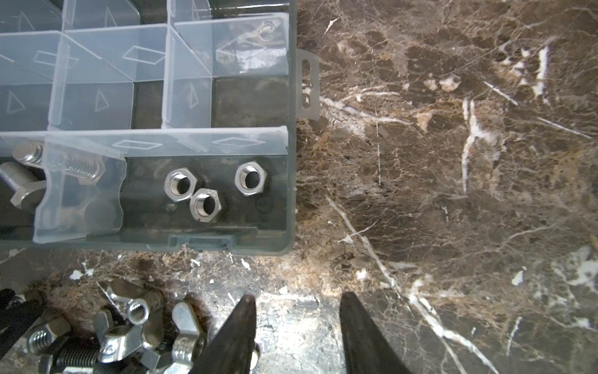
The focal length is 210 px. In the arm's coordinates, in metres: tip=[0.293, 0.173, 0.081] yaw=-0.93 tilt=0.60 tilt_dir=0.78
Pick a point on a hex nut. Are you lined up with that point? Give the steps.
Hex nut: at (250, 168)
Spot straight below the gripper: (305, 266)
Error right in the picture ≈ -0.040 m
Error up in the picture ≈ 0.071 m
Picture right, in the arm's axes = (cos(yaw), sin(yaw)) = (cos(-0.93), sin(-0.93)) = (0.598, -0.802)
Picture up, in the arm's axes = (-sin(yaw), cos(yaw)) = (0.802, 0.598)
Move = error right · picture right + error up · picture up = -0.040 · (0.598, -0.802) + 0.071 · (0.802, 0.598) = (0.033, 0.075) m
Goal = tip + move = (0.293, 0.173) + (0.033, 0.075) = (0.326, 0.248) m
Distance to move = √(0.033² + 0.075²) = 0.082 m
Lined up (within 0.02 m)? 0.082 ≥ 0.02, so no
